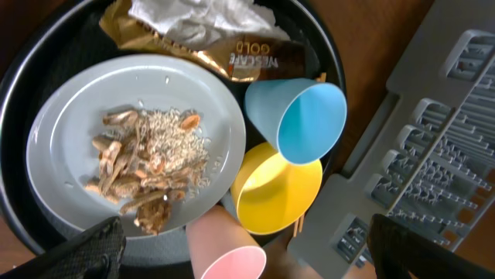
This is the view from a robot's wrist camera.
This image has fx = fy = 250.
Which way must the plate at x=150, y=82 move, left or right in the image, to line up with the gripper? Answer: right
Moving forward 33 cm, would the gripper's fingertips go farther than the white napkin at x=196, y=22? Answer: yep
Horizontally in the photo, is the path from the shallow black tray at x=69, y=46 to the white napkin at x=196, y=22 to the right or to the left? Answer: right
